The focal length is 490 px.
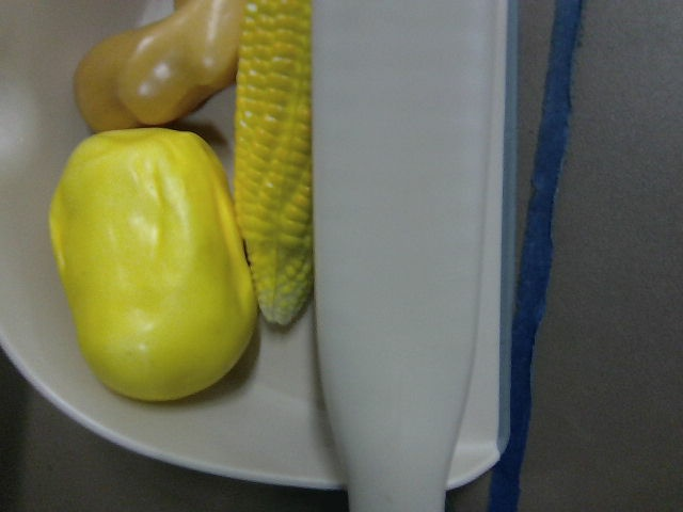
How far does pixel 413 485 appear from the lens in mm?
110

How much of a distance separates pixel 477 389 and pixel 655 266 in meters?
0.07

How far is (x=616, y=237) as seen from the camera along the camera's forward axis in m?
0.16

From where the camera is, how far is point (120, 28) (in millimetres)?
193

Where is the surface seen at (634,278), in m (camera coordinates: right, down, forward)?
(0.093, 0.008, 0.157)

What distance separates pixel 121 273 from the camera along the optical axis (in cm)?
14.5

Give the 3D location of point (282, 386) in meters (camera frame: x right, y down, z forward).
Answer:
(-0.022, 0.049, 0.183)

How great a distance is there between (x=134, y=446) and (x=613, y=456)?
149 mm

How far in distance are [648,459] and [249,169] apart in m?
0.15

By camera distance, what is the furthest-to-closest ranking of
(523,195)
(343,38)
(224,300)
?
1. (523,195)
2. (224,300)
3. (343,38)

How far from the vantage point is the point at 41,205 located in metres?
0.17

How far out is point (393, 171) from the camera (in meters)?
0.10

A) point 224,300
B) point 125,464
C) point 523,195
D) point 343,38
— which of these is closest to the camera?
point 343,38

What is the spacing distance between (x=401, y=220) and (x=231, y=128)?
0.11 m

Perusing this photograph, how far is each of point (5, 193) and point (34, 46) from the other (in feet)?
0.18

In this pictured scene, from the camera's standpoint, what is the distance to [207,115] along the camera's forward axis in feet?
0.60

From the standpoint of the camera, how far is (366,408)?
109 mm

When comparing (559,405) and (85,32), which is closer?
(559,405)

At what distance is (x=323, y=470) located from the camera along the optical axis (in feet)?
0.50

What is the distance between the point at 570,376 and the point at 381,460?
0.283 feet

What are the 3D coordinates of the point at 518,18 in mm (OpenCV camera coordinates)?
(61, -82, 172)

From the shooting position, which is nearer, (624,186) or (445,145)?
(445,145)

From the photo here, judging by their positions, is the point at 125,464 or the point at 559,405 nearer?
the point at 559,405
